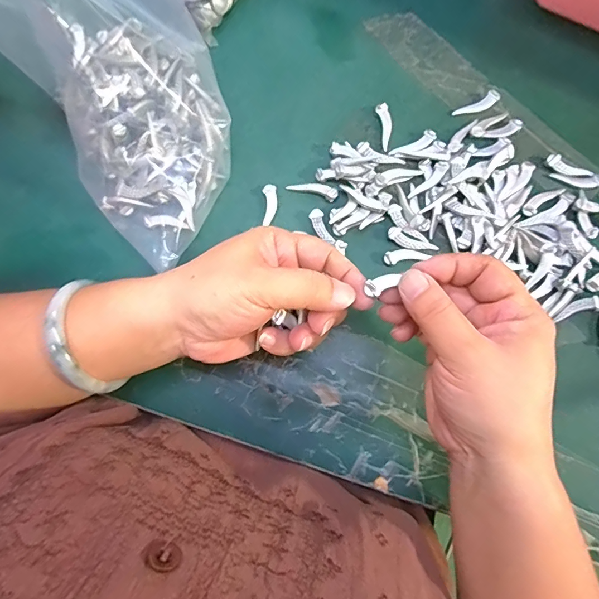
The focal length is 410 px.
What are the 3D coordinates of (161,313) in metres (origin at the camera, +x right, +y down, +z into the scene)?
(-0.073, 0.007, 0.219)

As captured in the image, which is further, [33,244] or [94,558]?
[33,244]

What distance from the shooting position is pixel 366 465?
0.28 meters

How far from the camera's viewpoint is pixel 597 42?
0.34 m

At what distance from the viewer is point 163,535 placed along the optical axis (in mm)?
172

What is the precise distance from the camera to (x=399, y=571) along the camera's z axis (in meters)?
0.20

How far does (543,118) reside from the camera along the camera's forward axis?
0.34 metres

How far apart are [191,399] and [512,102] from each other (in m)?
0.34

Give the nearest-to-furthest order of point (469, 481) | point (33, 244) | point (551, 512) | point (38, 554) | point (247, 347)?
point (38, 554) → point (551, 512) → point (469, 481) → point (247, 347) → point (33, 244)

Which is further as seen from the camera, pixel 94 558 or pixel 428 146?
pixel 428 146

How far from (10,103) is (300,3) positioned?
0.830ft

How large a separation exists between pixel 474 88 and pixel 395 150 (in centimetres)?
8.9

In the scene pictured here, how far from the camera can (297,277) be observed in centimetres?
21.3

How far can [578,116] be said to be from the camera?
336 millimetres

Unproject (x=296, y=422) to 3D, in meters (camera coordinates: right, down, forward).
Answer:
(-0.002, 0.085, 0.284)

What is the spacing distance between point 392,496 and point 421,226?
0.19 m

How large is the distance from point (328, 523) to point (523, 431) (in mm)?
108

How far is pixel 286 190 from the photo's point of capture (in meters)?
0.32

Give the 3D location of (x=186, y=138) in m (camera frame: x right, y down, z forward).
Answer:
(-0.082, -0.116, 0.297)

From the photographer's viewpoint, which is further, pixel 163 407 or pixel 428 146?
pixel 428 146

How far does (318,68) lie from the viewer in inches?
13.56

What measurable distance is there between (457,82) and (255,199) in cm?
19.5

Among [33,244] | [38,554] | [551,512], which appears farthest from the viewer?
[33,244]
